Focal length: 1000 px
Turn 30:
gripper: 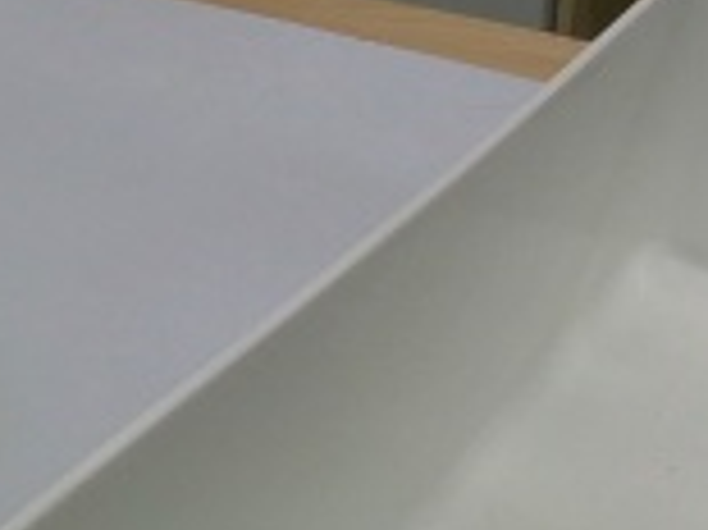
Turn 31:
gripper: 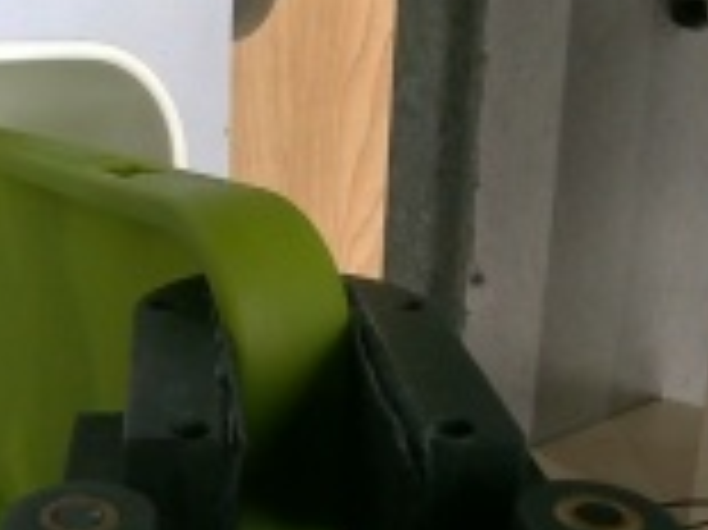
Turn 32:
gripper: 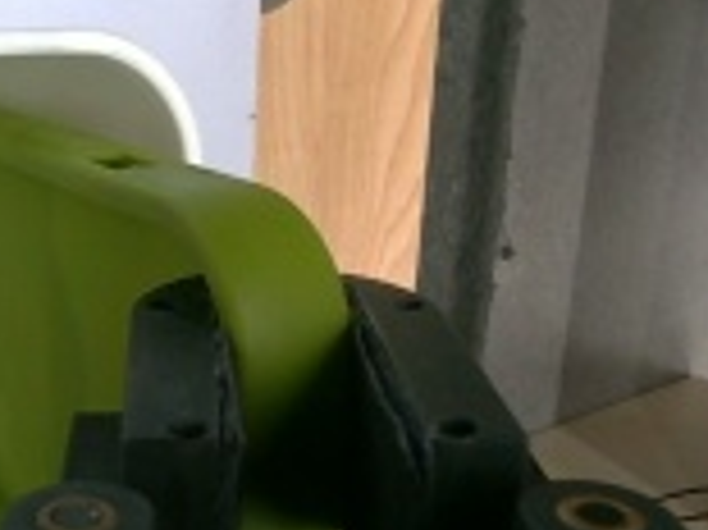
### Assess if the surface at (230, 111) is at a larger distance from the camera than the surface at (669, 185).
nope

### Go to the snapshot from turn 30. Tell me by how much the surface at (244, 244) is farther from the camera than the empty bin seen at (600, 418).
~7.5 centimeters

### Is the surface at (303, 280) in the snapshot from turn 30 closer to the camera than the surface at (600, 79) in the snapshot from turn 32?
yep

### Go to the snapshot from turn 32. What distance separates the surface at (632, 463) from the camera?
~152.9 centimeters

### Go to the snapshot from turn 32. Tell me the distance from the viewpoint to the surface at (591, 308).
~167.8 centimeters

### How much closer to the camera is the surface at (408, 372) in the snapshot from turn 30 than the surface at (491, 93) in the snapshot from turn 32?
117.4 centimeters

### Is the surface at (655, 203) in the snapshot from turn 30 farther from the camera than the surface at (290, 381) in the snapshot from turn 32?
yep

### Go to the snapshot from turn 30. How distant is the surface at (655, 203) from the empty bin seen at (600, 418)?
~7.7 centimeters

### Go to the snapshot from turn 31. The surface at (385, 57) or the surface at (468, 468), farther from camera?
the surface at (385, 57)

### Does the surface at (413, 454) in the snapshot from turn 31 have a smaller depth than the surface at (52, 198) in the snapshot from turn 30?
yep

